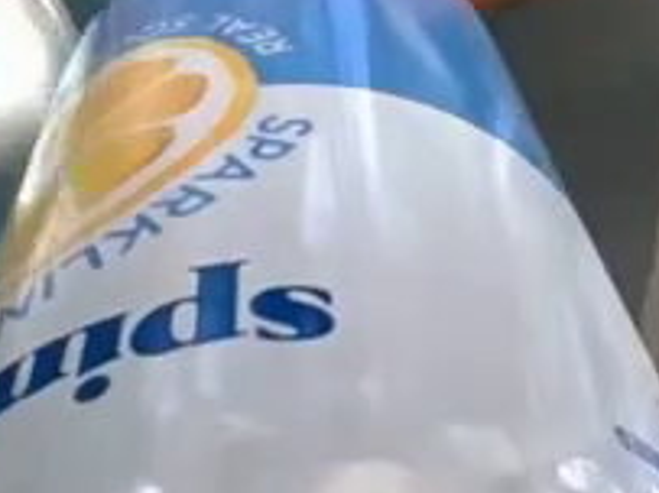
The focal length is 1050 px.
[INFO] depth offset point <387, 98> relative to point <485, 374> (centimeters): 2
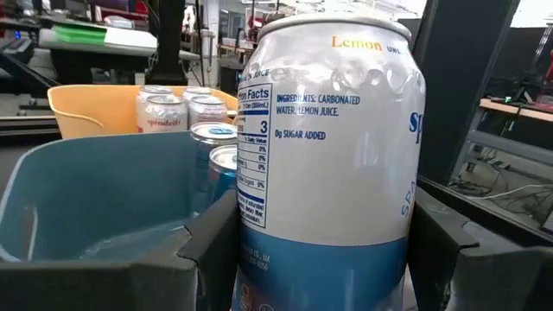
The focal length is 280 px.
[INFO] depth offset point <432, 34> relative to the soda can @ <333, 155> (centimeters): 123
